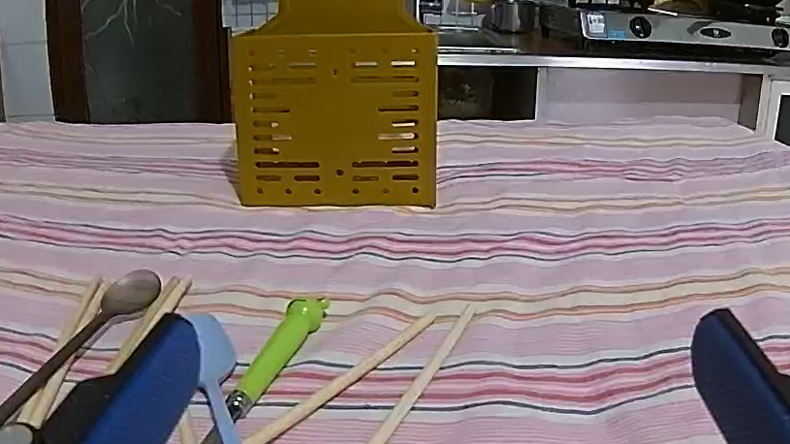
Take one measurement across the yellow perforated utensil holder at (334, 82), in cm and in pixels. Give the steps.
Physical span ≈ 15.1 cm
Opposite edges: (232, 95), (436, 95)
Span in the image = 436 - 232 = 204 px
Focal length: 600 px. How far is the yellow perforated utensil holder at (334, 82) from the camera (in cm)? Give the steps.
Distance from the camera = focal length · physical span / span in the image = 600 · 15.1 / 204 = 44.4 cm
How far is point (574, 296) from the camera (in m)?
0.320
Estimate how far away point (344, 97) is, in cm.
42.8
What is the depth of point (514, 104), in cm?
131.7
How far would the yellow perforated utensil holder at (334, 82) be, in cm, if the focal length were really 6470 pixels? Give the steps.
Distance from the camera = focal length · physical span / span in the image = 6470 · 15.1 / 204 = 478.9 cm
